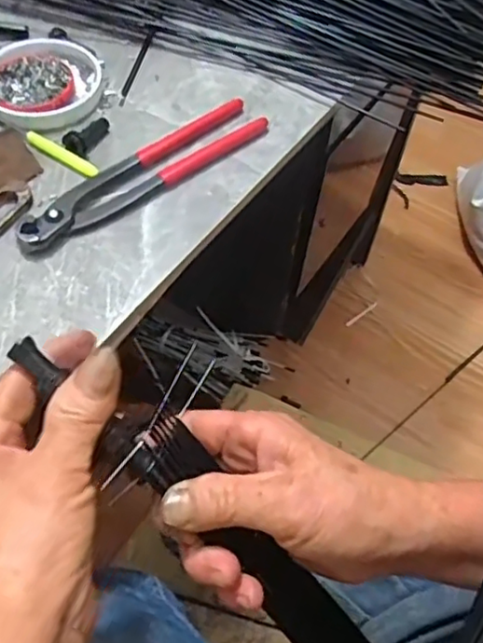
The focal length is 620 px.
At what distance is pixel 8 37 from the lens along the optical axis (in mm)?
520

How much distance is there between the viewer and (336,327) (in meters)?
1.301

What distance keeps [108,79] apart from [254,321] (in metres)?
0.676

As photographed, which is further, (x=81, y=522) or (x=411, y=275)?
(x=411, y=275)

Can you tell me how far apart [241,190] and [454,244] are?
1.132m

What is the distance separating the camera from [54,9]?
54.2 centimetres

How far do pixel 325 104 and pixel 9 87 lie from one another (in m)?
0.249

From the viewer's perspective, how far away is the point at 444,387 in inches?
49.64

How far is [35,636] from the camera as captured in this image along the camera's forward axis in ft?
0.739

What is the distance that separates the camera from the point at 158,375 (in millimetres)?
1186

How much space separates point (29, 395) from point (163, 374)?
0.924m

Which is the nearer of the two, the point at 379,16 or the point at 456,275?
the point at 379,16

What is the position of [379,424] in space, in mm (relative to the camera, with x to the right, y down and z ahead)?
(266, 198, 1202)

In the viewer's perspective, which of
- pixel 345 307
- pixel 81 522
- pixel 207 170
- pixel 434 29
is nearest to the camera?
pixel 81 522

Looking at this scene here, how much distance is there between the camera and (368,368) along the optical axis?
1.273 m

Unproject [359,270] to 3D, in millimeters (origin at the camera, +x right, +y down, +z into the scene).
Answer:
(265, -114, 1379)

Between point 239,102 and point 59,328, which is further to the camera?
point 239,102

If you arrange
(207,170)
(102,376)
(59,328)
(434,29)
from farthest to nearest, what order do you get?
1. (434,29)
2. (207,170)
3. (59,328)
4. (102,376)

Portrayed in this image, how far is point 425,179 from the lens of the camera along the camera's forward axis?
1.553 meters

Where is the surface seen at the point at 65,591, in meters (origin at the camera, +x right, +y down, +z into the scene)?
(-0.063, 0.097, 0.235)

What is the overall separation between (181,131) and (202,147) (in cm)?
1.9

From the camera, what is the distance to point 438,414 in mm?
1224

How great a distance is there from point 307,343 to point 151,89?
0.840 meters
